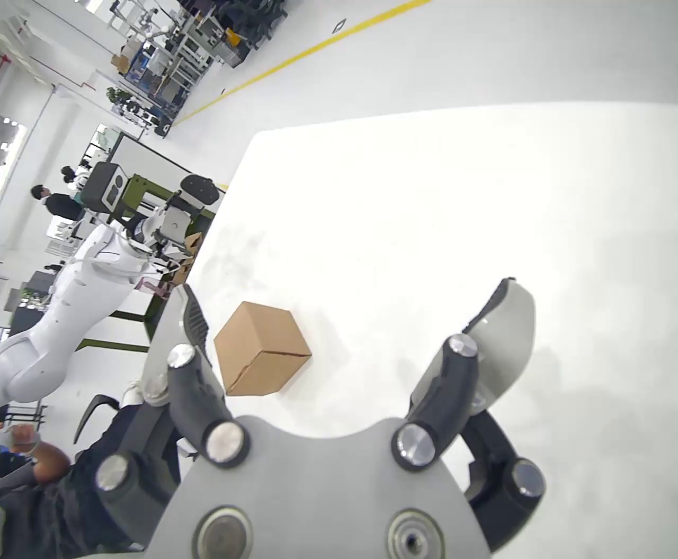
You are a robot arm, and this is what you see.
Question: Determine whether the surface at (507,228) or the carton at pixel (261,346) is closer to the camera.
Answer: The surface at (507,228)

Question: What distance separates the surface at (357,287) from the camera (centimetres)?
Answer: About 31.4cm

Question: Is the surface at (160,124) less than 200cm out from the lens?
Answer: No

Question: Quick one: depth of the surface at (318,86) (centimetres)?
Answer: About 184.9cm

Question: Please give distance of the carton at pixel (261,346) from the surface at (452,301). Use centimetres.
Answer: About 20.6cm

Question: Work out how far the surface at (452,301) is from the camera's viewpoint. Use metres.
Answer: About 0.236m

